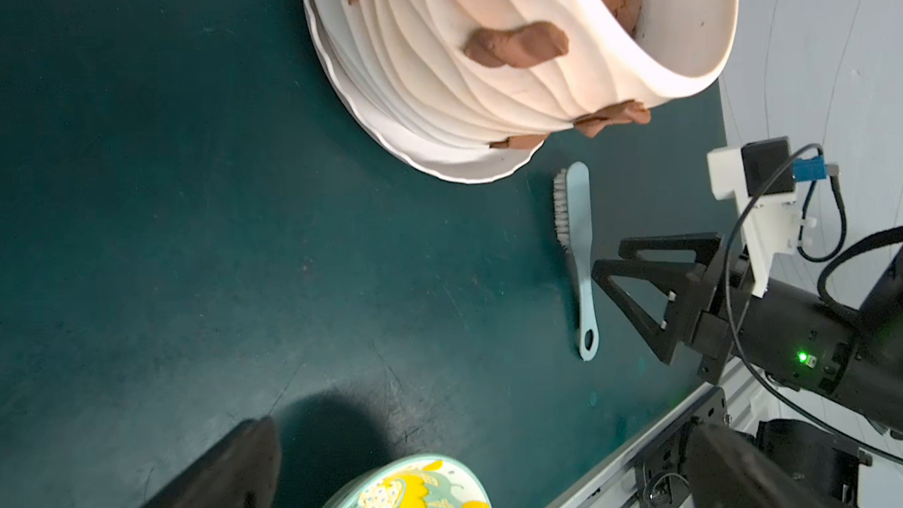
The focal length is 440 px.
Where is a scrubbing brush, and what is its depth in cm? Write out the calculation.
Pixel: (571, 187)
Edges: (570, 166), (581, 358)
Apparent size = √((581 − 570)² + (358 − 166)²) = 192 px
Physical size ≈ 15.4 cm
Distance from the camera = focal length × physical size / apparent size = 440 × 15.4 / 192 = 35.3 cm
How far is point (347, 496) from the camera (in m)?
0.200
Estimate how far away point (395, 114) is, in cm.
24.1
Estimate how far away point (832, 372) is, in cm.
26.0
